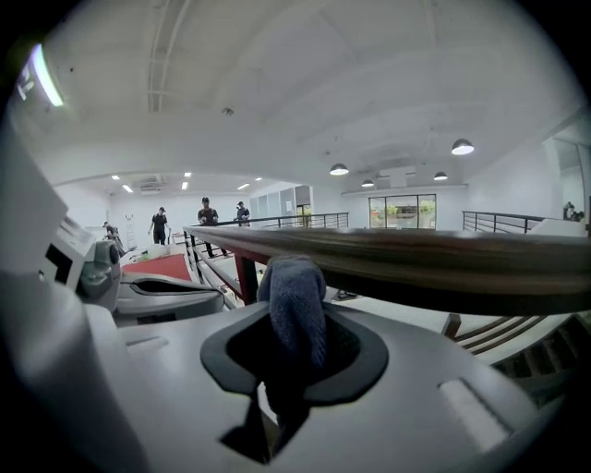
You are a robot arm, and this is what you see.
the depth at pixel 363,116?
268.6 cm
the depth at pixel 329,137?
359.3 cm
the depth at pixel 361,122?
289.1 cm
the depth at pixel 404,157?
420.9 cm
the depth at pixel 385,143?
362.2 cm
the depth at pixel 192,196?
626.1 cm
